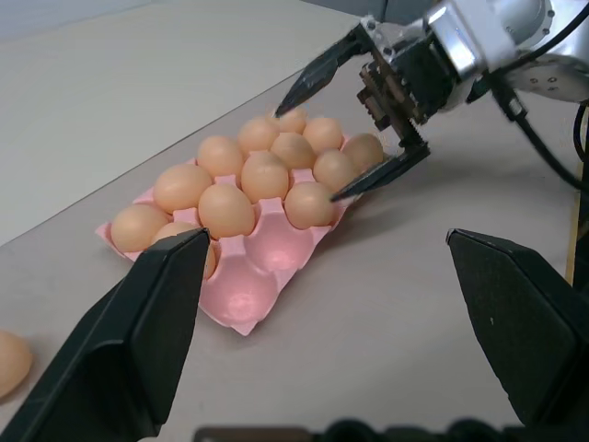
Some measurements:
> Is the camera closer to point x=302, y=157 than to point x=152, y=99?
yes
> In three-dimensional space, how far apart are point x=166, y=389 and point x=561, y=298, in inches? Digits only.
3.0
> Can you tell how far point x=114, y=152 is from the camera, in inches? Digits only.
13.5
> what is distance of point x=44, y=193 to the camera
(Unit: inches) Digits only.
11.7
